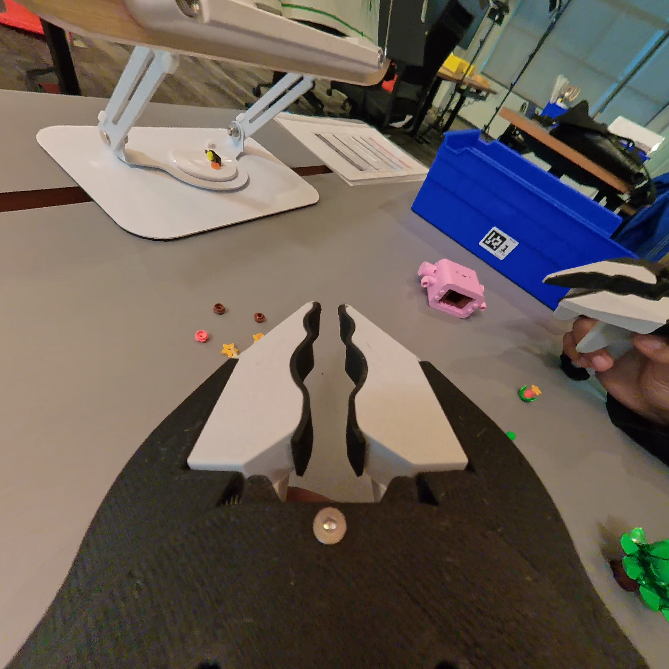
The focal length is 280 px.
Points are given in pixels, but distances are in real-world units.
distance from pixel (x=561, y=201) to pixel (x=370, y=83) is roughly 40.3 centimetres
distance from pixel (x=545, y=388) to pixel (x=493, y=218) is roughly 23.1 centimetres
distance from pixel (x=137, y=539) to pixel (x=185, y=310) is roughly 16.4 centimetres
